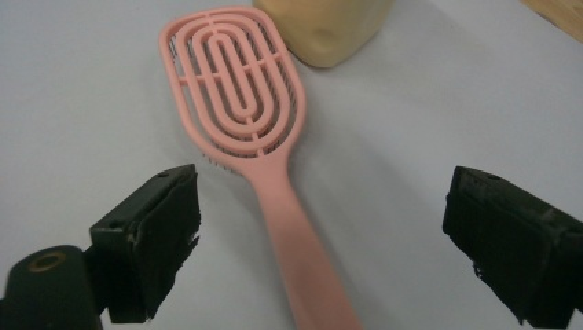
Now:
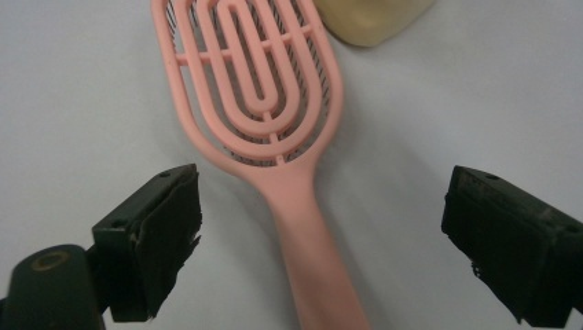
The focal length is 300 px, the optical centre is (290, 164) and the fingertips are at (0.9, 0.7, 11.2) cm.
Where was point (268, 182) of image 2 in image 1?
[253, 171]
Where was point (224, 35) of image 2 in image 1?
[214, 62]
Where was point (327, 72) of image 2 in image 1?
[294, 87]
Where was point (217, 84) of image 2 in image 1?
[211, 98]
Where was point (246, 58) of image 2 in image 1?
[232, 79]
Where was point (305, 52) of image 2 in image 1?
[277, 73]
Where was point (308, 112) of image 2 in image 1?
[280, 117]
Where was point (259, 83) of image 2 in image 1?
[242, 97]
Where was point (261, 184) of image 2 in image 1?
[248, 173]
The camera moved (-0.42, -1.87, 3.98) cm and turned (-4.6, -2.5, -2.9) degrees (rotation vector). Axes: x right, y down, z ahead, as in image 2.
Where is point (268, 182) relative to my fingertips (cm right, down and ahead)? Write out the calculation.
Match in image 1: (253, 171)
Lens distortion: small
Without the rotation = (253, 171) rotated by (4.6, 2.5, 2.9) degrees = (266, 145)
Disparity in y = 145 - 182 = -37 px
Pixels from centre = 145 - 164 = -19 px
Depth = (focal length * move down - pixels from centre * move ahead) / disparity = (300 * (-1.87) - (-19) * 3.98) / (-37) = (-561 - (-75.62)) / (-37) = -485.38 / (-37) = 13.1 cm
Right of the camera = (x - centre x) * depth / focal length = (268 - 290) * 13.1 / 300 = -1.0 cm
Down from the camera = (y - centre y) * depth / focal length = (182 - 164) * 13.1 / 300 = 0.8 cm
From the fingertips = (right, down, depth) - fingertips = (-1.0, 0.8, 13.1) - (0.9, 0.7, 11.2) = (-1.9, 0.1, 1.9) cm
Would the fingertips close on that exact spot? no
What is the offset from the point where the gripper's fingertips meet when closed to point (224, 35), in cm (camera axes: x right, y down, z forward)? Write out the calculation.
Match in image 1: (214, 62)
Lens distortion: small
Without the rotation = (214, 62) rotated by (4.6, 2.5, 2.9) degrees = (232, 32)
Disparity in x = 232 - 224 = 8 px, too small to triangulate
Estimated depth ~ 13.6 cm
Right of the camera = (x - centre x) * depth / focal length = (224 - 290) * 13.6 / 300 = -3.0 cm
Down from the camera = (y - centre y) * depth / focal length = (35 - 164) * 13.6 / 300 = -5.8 cm
From the fingertips = (right, down, depth) - fingertips = (-3.0, -5.8, 13.6) - (0.9, 0.7, 11.2) = (-3.9, -6.5, 2.4) cm
Would the fingertips close on that exact spot? no
